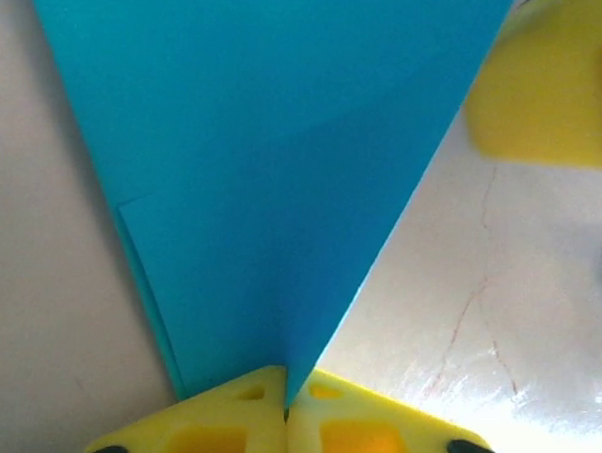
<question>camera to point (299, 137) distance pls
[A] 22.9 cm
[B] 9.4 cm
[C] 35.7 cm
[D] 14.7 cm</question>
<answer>B</answer>
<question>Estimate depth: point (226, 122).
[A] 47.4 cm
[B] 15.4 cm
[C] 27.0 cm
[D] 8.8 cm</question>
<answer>D</answer>
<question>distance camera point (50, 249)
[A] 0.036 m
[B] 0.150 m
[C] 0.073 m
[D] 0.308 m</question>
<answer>C</answer>
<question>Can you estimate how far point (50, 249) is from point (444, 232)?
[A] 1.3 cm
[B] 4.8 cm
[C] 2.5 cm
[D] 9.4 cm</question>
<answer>D</answer>
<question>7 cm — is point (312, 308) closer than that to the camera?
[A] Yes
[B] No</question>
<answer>B</answer>
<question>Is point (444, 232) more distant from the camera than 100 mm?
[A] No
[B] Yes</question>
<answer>B</answer>
